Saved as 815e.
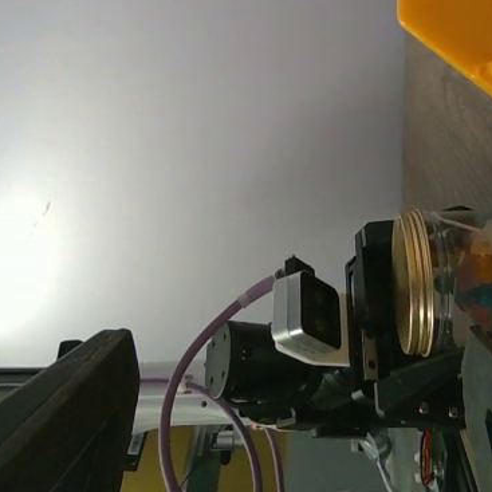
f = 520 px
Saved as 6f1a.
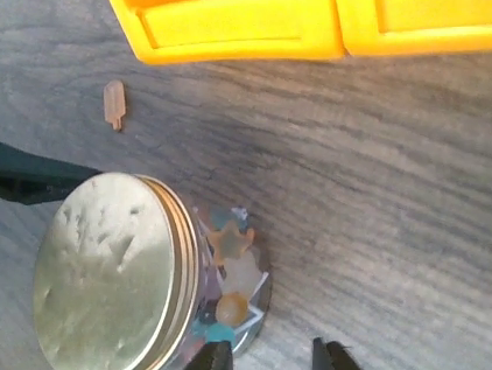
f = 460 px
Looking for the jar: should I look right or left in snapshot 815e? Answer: right
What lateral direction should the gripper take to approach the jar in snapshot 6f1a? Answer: left
